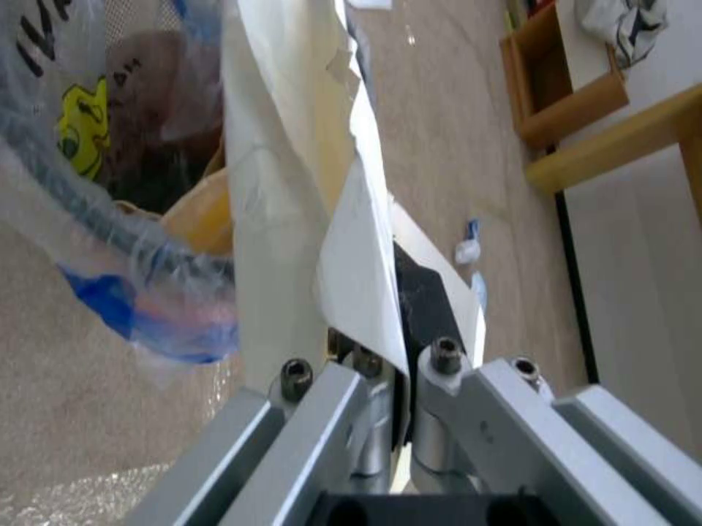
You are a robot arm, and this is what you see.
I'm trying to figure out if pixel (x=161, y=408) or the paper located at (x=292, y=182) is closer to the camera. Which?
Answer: The paper located at (x=292, y=182)
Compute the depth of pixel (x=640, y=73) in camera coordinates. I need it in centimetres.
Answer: 164.2 centimetres
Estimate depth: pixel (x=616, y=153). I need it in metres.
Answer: 1.611 metres
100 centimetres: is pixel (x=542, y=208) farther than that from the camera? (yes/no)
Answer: Yes
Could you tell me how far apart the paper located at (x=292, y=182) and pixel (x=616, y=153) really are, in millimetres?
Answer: 1955 millimetres
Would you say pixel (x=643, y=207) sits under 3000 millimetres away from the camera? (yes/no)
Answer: Yes
